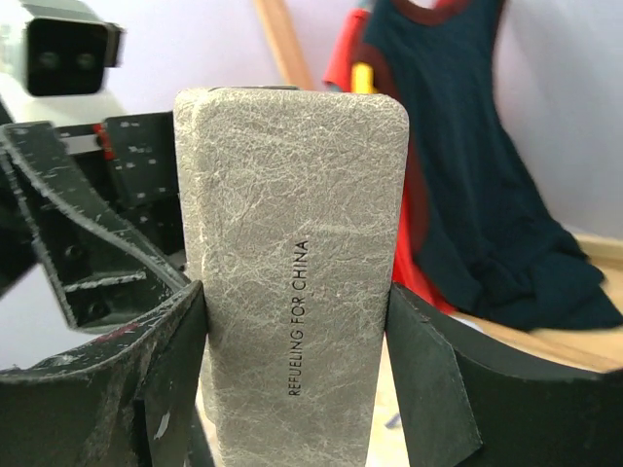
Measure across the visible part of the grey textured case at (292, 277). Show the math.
Real size ≈ 7.1 cm
Endpoints: (192, 277), (389, 277)
Size in pixels = 389 − 192 = 197 px
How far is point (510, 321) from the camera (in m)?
0.54
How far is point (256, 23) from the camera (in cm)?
66.4
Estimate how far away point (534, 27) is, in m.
0.55
